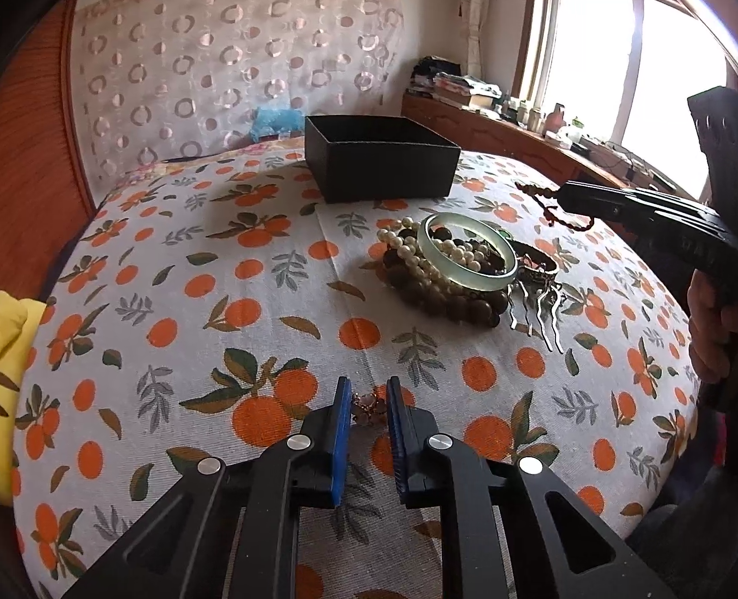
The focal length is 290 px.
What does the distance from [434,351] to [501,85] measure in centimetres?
226.6

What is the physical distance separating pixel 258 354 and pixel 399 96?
7.989ft

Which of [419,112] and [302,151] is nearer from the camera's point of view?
[302,151]

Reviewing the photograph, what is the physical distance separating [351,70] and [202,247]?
2154 mm

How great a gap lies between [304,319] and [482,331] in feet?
0.34

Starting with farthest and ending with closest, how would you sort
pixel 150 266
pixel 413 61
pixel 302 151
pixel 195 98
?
1. pixel 413 61
2. pixel 195 98
3. pixel 302 151
4. pixel 150 266

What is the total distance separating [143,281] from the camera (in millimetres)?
165

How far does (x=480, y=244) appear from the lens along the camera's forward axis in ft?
0.63

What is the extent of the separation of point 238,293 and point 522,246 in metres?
0.21

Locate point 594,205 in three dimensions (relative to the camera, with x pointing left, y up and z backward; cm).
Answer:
(-13.4, 5.8, -13.0)

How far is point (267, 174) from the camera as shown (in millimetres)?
291

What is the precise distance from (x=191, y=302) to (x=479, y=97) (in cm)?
198.5

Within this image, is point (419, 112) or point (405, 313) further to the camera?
point (419, 112)

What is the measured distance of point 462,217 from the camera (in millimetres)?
204

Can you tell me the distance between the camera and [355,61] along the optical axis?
1.59 m

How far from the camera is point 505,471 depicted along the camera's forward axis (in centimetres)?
6.2

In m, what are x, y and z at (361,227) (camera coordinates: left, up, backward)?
(0.006, 0.056, -0.226)

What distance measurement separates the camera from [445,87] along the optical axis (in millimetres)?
1537

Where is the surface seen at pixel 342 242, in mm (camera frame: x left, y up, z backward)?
(19, 42, -211)

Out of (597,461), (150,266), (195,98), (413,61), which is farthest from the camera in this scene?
(413,61)

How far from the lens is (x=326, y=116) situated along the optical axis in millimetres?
292

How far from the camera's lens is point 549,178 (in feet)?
3.80

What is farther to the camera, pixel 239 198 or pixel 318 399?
pixel 239 198
